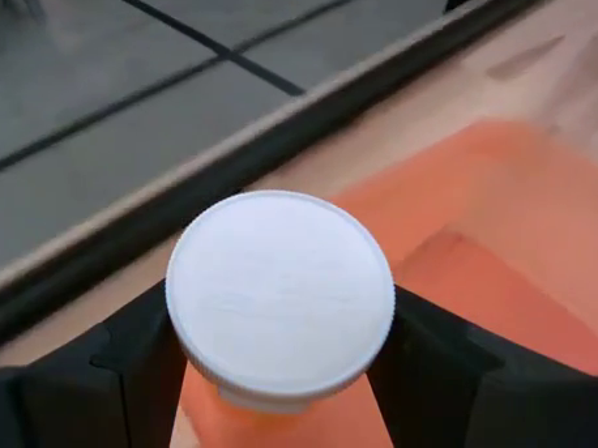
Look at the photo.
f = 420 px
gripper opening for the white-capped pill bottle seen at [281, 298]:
4.5 cm
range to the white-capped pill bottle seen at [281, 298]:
8.1 cm
